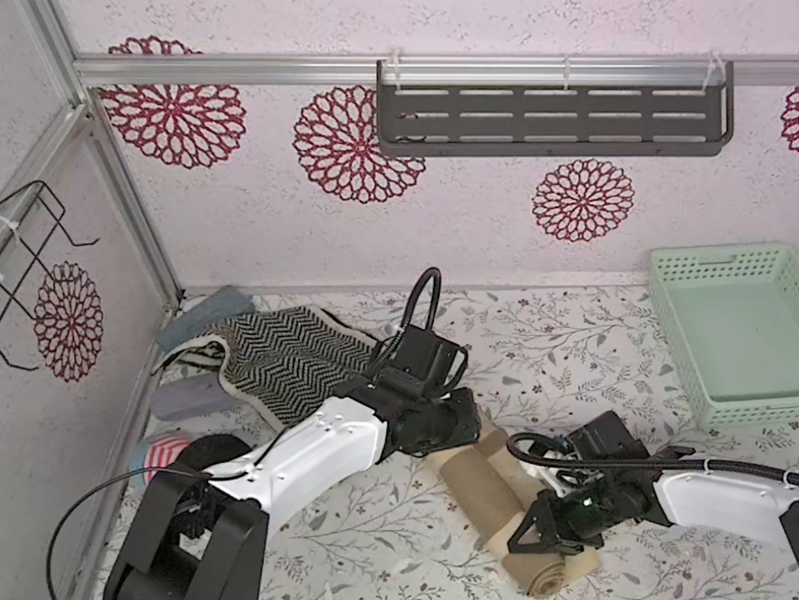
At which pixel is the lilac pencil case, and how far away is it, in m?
(179, 397), 1.106 m
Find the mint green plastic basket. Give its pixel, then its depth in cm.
(753, 337), 117.6 cm
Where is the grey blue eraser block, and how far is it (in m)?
(228, 303), 1.186 m
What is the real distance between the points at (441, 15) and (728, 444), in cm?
73.9
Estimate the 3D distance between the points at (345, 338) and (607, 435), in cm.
53.9
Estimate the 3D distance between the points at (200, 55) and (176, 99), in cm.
8.8
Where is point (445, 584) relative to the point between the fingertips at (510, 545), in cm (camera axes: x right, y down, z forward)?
-8.5, 5.5, 1.2
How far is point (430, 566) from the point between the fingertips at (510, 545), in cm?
11.5
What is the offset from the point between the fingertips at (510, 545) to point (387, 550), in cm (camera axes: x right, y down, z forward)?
-16.5, 2.0, 4.4
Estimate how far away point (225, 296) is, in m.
1.203
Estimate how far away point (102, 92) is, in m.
0.984
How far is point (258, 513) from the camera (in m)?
0.484
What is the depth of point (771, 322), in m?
1.207
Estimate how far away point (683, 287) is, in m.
1.237
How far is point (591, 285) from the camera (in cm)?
126.1
